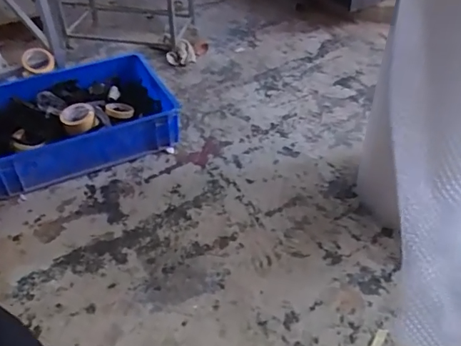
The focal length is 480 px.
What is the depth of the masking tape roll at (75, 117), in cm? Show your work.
Edges: (59, 118), (95, 118)
Actual span ≈ 11.4 cm
Span in pixels = 95 - 59 = 36 px
Depth = focal length × actual span / span in pixels = 480 × 11.4 / 36 = 152.0 cm
